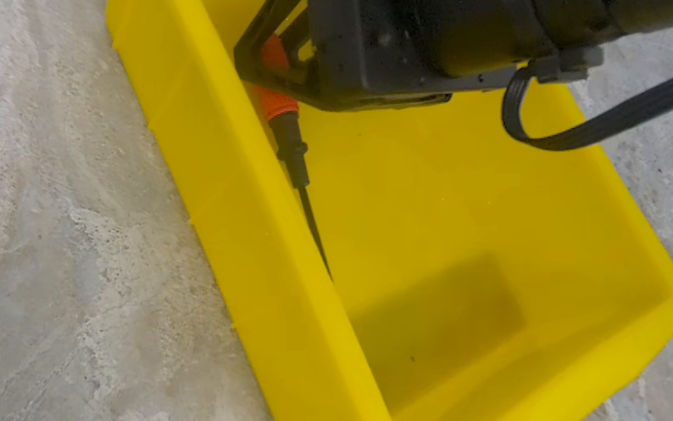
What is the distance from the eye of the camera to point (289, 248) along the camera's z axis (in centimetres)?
18.2

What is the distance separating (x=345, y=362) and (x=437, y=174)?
17.1 centimetres

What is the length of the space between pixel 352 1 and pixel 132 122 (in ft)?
0.386

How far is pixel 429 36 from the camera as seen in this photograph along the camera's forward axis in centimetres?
19.6

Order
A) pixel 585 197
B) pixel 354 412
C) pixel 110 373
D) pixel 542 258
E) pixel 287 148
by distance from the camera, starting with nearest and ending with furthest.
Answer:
1. pixel 354 412
2. pixel 110 373
3. pixel 287 148
4. pixel 585 197
5. pixel 542 258

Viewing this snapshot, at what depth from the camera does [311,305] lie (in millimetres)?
179

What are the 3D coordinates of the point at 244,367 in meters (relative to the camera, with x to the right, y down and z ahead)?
(-0.039, 0.061, 0.235)

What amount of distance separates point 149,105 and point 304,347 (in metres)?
0.121

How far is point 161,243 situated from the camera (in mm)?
234

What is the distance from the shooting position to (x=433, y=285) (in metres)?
0.302

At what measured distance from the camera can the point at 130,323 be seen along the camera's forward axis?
216 mm

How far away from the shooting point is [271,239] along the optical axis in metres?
0.191

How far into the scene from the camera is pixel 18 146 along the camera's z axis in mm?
214

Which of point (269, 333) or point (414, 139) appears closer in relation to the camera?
point (269, 333)

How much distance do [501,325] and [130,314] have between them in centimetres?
18.9

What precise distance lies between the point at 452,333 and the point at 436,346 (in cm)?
1.2

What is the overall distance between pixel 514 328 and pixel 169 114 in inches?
7.91

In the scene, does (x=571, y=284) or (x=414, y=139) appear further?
(x=414, y=139)

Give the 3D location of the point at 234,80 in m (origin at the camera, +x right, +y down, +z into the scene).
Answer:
(-0.035, -0.041, 0.191)

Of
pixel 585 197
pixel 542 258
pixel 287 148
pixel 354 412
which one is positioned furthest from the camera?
pixel 542 258

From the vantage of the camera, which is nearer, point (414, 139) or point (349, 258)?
point (349, 258)

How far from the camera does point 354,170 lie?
0.302m

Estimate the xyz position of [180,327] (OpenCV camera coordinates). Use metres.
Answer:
(-0.064, 0.045, 0.226)
